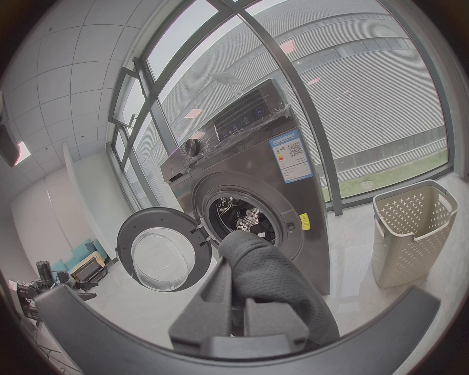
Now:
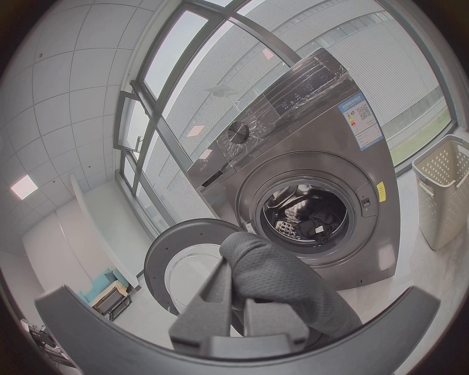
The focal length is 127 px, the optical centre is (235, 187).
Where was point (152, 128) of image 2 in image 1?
[146, 109]
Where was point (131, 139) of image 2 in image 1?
[126, 114]
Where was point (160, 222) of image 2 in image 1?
[144, 199]
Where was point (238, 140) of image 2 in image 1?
[191, 153]
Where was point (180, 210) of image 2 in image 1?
[164, 190]
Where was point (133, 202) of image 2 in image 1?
[120, 176]
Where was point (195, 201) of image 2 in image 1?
hidden
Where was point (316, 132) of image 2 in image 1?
[247, 160]
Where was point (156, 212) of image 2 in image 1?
[141, 189]
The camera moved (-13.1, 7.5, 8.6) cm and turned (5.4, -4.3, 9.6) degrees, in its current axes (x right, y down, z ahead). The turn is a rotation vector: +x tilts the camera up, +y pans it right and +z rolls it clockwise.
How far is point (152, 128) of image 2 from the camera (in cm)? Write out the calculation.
Match in image 1: (146, 109)
Lens distortion: too large to triangulate
Depth by eye ≈ 158.4 cm
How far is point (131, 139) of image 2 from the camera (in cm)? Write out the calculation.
Match in image 1: (126, 114)
Lens distortion: too large to triangulate
Depth by eye ≈ 211.2 cm
